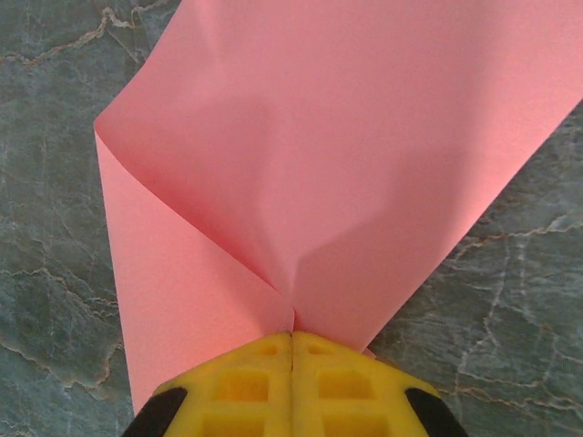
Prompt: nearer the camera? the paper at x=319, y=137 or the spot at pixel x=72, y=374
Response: paper at x=319, y=137

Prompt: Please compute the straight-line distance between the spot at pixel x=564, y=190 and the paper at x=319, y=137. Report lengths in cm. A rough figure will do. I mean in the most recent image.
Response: 5

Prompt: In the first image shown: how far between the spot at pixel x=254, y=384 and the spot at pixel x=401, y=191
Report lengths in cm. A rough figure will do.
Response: 5

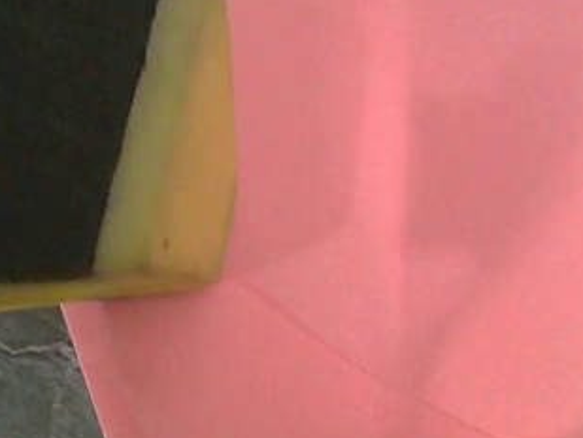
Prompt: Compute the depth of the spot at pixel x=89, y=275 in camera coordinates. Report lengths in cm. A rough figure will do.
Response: 5

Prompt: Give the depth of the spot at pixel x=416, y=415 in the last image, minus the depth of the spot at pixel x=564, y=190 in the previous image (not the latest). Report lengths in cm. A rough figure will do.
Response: 4

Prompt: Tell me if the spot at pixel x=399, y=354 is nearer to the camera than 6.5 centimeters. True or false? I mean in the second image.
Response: False

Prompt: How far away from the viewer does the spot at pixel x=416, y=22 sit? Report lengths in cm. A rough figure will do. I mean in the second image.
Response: 14

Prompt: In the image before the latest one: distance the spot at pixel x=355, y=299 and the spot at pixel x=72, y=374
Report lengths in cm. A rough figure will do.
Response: 11

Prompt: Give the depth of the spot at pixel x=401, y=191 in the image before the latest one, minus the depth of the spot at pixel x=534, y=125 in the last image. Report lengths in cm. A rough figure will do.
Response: -5

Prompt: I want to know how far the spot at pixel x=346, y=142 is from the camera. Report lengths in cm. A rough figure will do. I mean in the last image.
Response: 13

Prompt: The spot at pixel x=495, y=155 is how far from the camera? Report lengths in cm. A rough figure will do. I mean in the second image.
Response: 13

